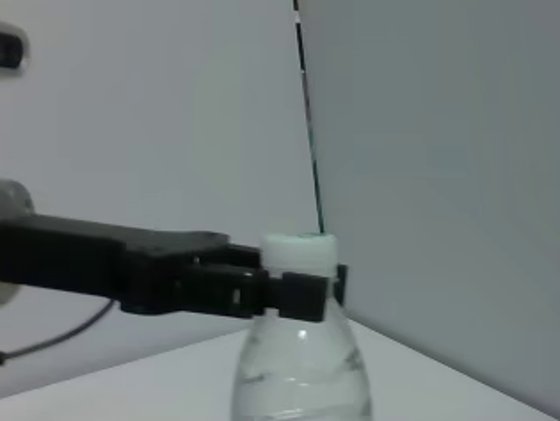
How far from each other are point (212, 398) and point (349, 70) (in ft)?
0.96

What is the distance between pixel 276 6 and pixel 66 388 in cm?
37.5

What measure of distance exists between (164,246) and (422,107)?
0.38m

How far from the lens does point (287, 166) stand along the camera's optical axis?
992mm

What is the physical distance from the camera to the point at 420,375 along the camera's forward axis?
848 mm

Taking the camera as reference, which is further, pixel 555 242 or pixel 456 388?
pixel 456 388

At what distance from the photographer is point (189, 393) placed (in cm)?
87.6

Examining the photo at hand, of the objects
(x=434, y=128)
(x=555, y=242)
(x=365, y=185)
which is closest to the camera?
(x=555, y=242)

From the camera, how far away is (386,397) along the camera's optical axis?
2.685ft

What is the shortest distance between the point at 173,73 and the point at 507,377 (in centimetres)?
38.2

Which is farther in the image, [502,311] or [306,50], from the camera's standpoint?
[306,50]

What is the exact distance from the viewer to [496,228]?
0.76m

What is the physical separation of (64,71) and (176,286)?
18.01 inches

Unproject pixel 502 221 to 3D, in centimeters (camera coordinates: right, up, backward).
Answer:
(15.8, -0.8, -75.5)

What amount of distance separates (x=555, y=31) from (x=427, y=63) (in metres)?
0.15

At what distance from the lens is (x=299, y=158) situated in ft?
3.27

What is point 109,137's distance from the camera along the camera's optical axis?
0.92 m

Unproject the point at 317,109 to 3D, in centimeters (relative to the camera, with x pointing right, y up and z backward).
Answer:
(3.4, 9.2, -97.5)

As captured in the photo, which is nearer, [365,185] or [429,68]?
[429,68]

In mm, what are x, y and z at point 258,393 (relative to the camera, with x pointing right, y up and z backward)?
(-9, -79, -470)

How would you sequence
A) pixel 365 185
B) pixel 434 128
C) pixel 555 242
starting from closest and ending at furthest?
pixel 555 242 < pixel 434 128 < pixel 365 185

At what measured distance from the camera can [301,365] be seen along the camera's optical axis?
1.519ft

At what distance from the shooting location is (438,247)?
2.752 ft
